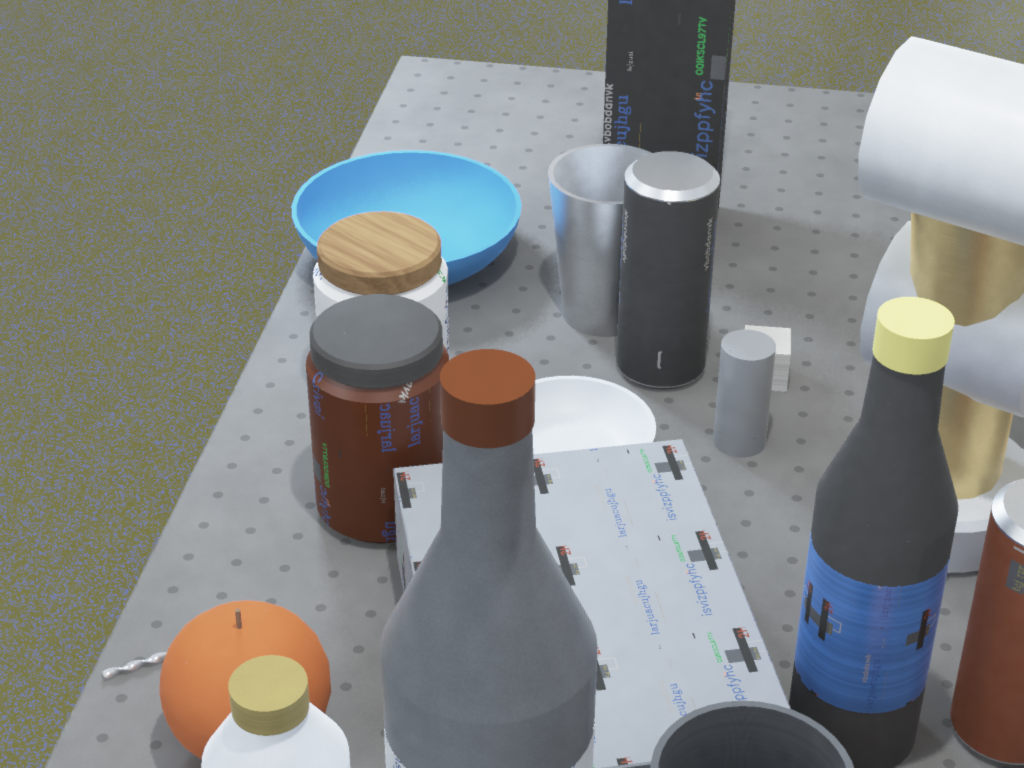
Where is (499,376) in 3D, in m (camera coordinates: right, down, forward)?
(-0.004, -0.002, 0.576)

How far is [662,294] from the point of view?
1.040 metres

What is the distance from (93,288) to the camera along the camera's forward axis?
107.52 inches

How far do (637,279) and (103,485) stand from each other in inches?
57.21

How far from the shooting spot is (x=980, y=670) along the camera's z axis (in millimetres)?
823

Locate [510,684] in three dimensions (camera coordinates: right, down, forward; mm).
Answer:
(-1, 100, 610)

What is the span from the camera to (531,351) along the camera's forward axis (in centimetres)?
111.5

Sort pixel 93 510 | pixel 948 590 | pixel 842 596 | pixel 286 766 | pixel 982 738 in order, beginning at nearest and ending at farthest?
pixel 286 766, pixel 842 596, pixel 982 738, pixel 948 590, pixel 93 510

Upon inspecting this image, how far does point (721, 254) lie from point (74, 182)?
6.522ft

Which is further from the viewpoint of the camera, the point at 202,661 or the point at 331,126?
the point at 331,126

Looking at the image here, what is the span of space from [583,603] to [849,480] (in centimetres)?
14.7

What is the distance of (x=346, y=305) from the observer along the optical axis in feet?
3.096

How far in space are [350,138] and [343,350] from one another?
2.246m

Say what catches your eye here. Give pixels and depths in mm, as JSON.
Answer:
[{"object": "cup", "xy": [590, 232], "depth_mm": 1077}, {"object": "jar", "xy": [372, 407], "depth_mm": 911}]

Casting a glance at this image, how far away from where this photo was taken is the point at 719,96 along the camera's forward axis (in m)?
1.130

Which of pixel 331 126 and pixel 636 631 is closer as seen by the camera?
pixel 636 631

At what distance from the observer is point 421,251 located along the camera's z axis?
1.007 metres

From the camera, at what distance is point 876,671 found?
2.631ft
